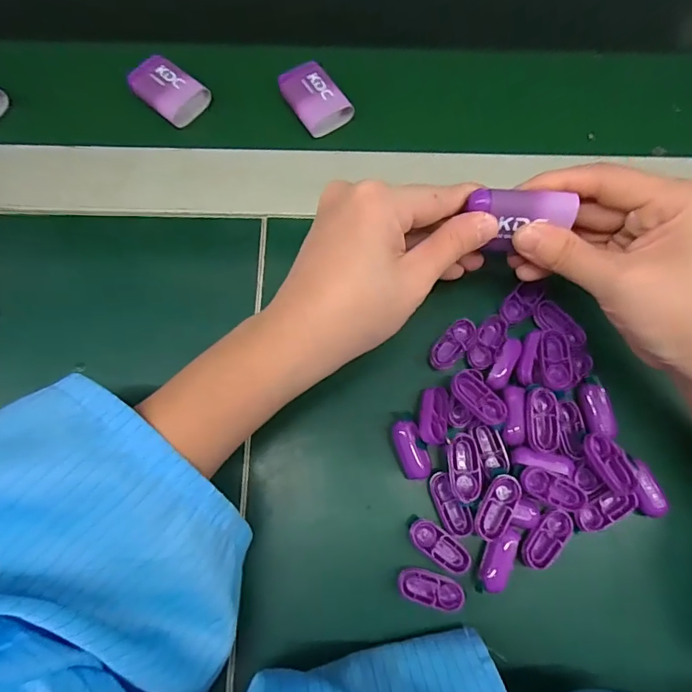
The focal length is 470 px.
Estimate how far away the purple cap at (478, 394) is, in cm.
25.9
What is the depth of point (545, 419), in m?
0.249
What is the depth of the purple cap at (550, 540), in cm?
24.9
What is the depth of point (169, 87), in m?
0.317
